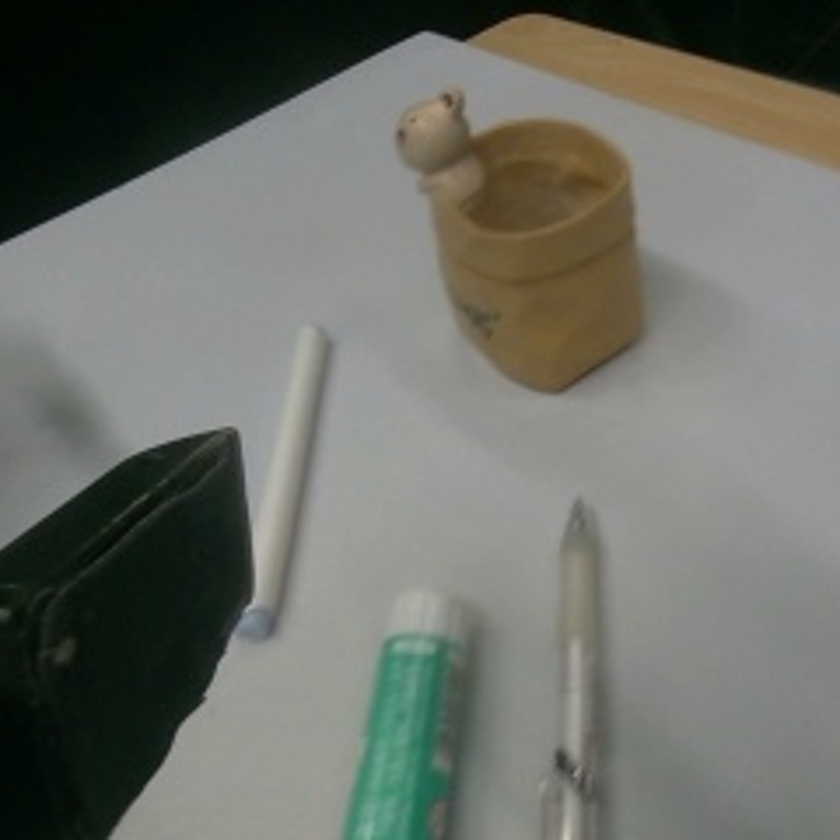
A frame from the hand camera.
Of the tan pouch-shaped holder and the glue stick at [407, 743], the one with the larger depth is the tan pouch-shaped holder.
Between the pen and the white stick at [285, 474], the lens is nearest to the pen.
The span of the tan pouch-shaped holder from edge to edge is 74 millimeters.
